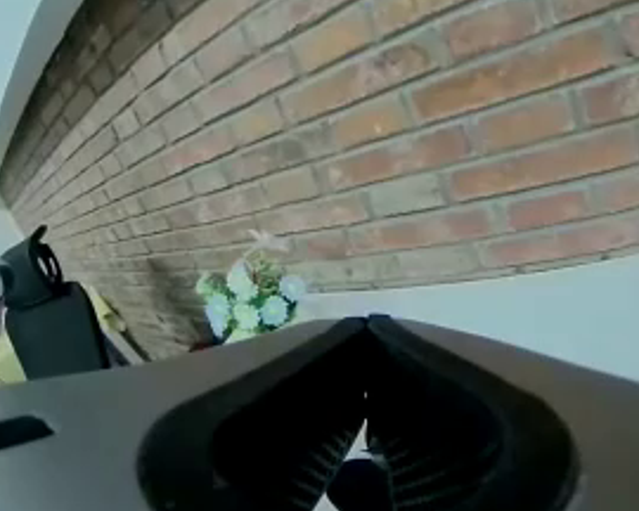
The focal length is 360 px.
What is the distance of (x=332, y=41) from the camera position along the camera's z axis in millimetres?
384

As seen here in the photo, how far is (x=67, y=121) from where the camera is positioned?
865mm

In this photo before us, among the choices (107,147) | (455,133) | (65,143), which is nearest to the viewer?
(455,133)

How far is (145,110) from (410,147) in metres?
0.538

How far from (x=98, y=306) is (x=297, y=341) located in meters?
1.835

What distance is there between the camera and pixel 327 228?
23.55 inches

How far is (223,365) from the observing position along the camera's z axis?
0.091 meters

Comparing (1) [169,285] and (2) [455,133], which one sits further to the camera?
(1) [169,285]

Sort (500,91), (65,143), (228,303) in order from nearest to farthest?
(500,91), (228,303), (65,143)

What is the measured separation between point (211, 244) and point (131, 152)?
0.925ft

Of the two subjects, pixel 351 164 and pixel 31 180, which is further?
pixel 31 180

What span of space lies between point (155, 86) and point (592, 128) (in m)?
0.700

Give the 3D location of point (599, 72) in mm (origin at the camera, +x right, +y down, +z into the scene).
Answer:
(287, -170, 265)

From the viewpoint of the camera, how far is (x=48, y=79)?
31.52 inches

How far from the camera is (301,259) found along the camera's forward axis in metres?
0.683

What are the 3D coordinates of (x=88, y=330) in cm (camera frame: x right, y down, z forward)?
(-49.8, 18.4, 75.5)

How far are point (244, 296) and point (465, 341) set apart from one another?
0.432 meters

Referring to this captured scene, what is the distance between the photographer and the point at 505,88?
0.325 meters

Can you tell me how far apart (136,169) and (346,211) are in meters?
0.549

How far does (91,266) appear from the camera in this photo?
1.472 meters

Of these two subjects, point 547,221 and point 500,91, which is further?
point 547,221

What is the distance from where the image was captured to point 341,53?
1.273ft

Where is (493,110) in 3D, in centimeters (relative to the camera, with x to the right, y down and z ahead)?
(19.6, -15.6, 34.9)
